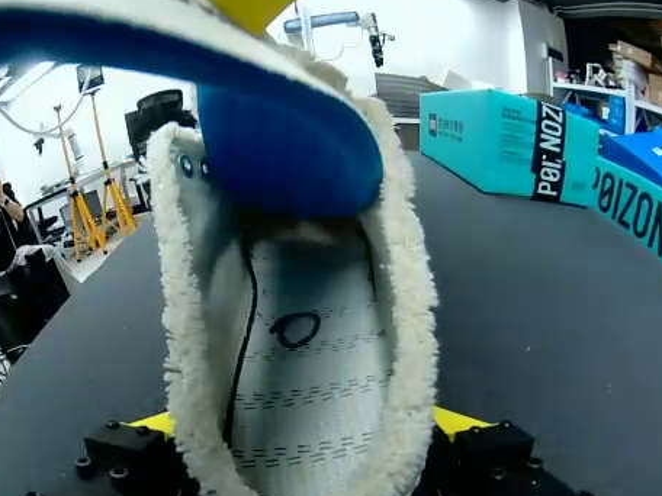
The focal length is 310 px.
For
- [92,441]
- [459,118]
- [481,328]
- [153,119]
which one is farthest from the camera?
[153,119]

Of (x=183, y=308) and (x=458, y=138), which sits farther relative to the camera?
(x=458, y=138)

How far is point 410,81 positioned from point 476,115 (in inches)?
114.14

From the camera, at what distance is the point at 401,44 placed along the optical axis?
2.59 metres

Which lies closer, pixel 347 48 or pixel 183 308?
pixel 183 308

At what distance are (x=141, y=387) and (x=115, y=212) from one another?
138.92 inches

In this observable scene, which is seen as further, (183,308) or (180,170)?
(180,170)

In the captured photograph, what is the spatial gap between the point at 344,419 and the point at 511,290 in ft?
0.52

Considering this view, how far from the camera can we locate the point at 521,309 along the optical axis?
16.0 cm

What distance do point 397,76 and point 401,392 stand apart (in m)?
3.28

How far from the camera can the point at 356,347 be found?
0.10 metres

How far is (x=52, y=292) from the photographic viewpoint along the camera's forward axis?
2.771ft

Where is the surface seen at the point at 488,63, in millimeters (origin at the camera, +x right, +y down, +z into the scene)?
(1771, -2126, 2622)

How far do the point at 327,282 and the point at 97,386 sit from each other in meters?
0.13

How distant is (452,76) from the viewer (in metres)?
2.72

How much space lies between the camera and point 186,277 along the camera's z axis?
0.268 feet

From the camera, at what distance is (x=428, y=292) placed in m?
0.08

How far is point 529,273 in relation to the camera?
196 millimetres

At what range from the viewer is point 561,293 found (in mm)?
172

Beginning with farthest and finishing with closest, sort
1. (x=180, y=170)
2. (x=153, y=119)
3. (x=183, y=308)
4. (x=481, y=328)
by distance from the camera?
(x=153, y=119) > (x=481, y=328) > (x=180, y=170) > (x=183, y=308)

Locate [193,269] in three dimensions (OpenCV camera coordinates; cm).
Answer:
(-4.2, 0.6, 8.6)

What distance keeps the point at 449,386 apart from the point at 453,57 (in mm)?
3558

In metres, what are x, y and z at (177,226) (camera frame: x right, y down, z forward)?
(-0.049, -0.008, 0.090)
